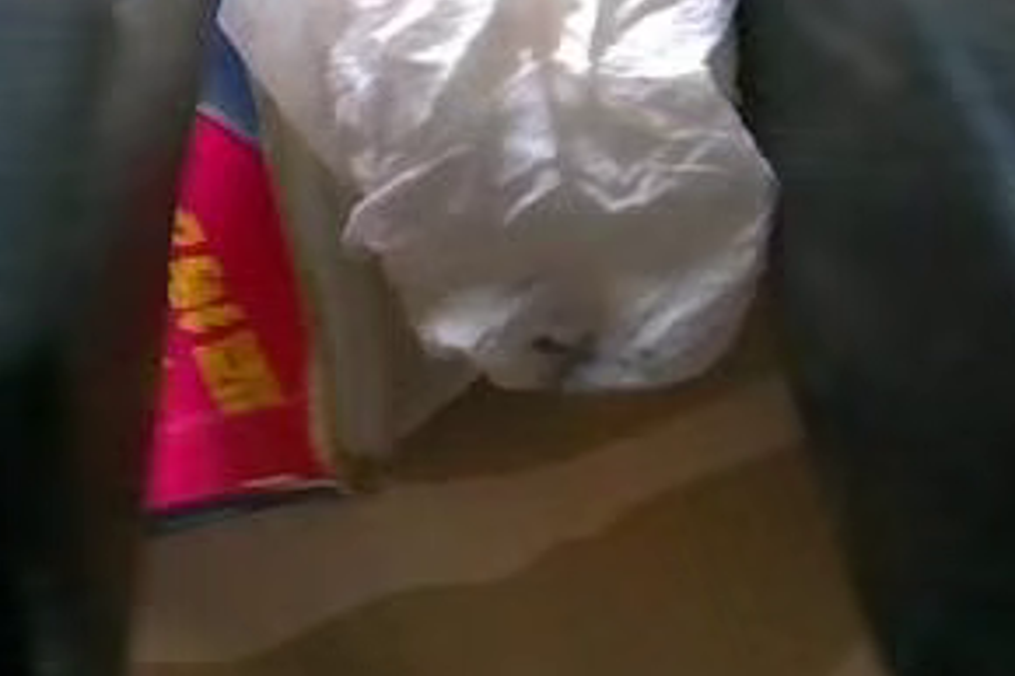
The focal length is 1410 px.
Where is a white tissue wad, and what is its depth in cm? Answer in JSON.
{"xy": [484, 1], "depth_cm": 9.0}
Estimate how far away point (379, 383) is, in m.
0.104
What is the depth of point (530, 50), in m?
0.090
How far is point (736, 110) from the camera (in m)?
0.093
